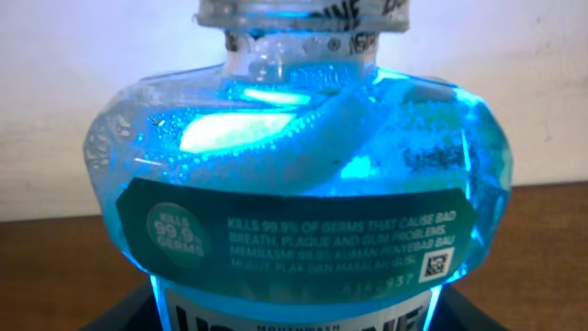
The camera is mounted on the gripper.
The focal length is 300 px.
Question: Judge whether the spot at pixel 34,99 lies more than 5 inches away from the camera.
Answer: Yes

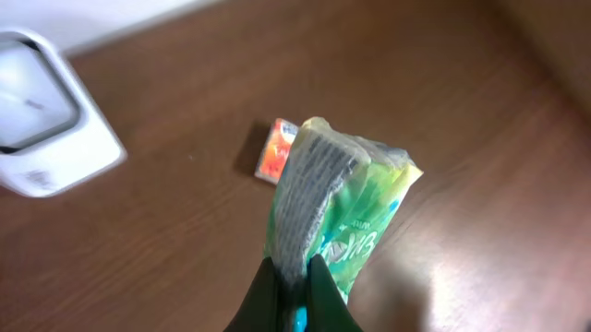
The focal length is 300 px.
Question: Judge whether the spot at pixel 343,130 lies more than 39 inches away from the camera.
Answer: No

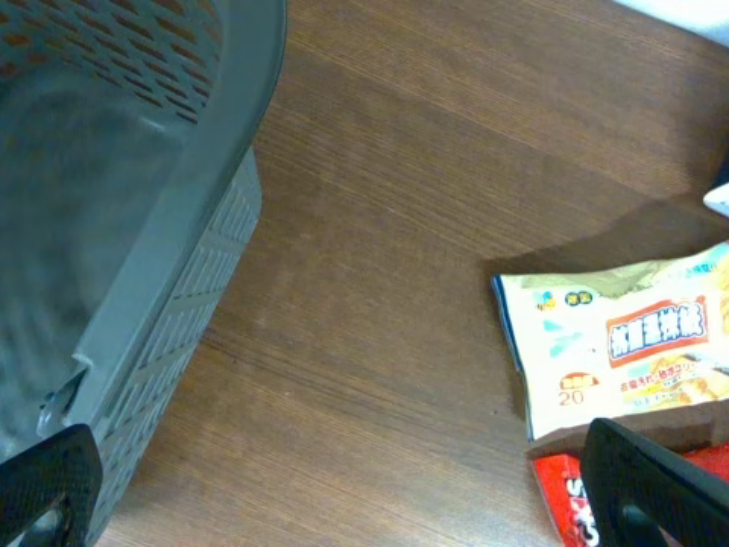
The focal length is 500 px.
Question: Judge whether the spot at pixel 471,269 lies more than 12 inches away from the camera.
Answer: Yes

